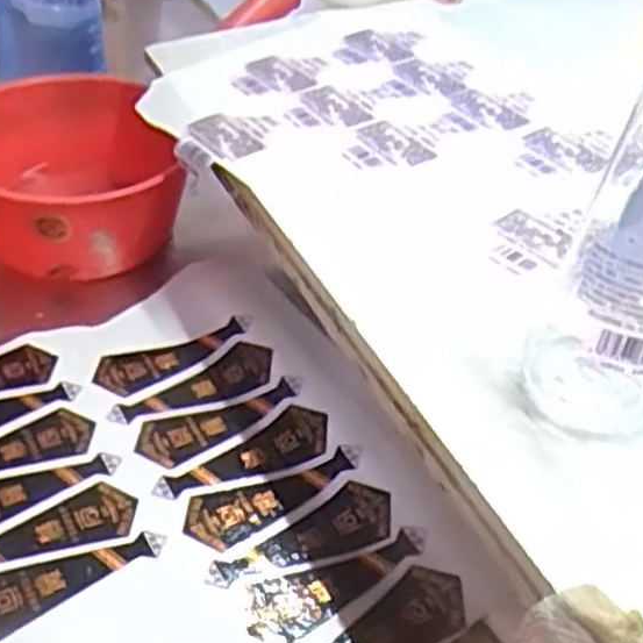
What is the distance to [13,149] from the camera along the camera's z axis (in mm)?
656

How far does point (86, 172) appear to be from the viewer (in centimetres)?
68.6

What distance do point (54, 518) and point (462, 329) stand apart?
23.4 cm

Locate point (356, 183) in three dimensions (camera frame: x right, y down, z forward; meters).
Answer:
(0.018, -0.078, 0.502)

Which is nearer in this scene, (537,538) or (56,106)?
(537,538)

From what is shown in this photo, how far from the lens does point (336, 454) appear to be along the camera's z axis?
19.10 inches

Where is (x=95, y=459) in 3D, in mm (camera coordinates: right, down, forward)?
(-130, 79, 473)

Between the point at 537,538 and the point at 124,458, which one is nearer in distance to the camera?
the point at 537,538

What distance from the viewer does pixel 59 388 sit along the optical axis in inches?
20.00

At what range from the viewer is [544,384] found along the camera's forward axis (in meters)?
0.377

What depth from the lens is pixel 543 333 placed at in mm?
404

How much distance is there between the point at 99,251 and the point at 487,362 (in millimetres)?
298

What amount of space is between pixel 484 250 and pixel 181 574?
0.749 ft

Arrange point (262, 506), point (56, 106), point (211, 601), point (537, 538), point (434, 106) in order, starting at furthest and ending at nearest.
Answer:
point (56, 106)
point (434, 106)
point (262, 506)
point (211, 601)
point (537, 538)

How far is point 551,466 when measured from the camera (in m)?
0.358

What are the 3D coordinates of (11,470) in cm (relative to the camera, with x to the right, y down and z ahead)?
(-17.4, 8.3, 45.7)

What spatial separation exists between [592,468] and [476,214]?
0.173 metres

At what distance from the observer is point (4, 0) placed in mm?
749

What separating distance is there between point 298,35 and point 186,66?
0.114m

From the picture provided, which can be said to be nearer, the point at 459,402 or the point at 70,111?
the point at 459,402

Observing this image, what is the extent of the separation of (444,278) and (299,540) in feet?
0.515

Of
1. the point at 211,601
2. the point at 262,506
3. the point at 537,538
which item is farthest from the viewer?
the point at 262,506

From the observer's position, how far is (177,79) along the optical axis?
60.1 cm
